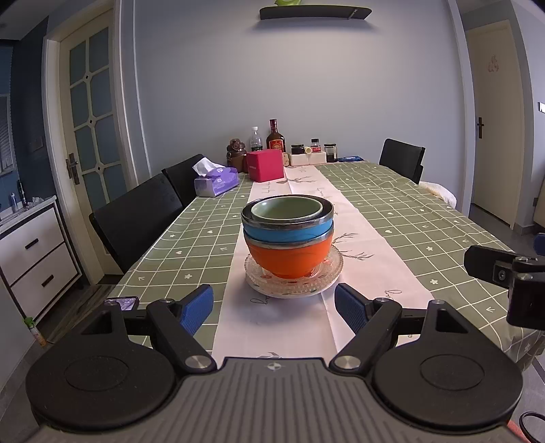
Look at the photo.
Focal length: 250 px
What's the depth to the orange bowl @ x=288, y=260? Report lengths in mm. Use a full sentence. The camera is separated from the orange bowl @ x=288, y=260 by 327 millimetres.
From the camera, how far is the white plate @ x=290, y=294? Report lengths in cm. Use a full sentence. Relative to the camera, the white plate @ x=290, y=294 sits at a depth of 33.7 centimetres.
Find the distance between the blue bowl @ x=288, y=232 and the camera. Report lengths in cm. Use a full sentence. The blue bowl @ x=288, y=232 sits 31.0 centimetres from the camera.
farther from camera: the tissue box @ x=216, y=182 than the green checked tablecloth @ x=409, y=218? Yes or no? Yes
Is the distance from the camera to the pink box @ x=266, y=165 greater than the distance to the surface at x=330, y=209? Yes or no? Yes
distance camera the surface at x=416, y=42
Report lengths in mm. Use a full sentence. Looking through the camera, the surface at x=416, y=42 is about 1079 millimetres away.
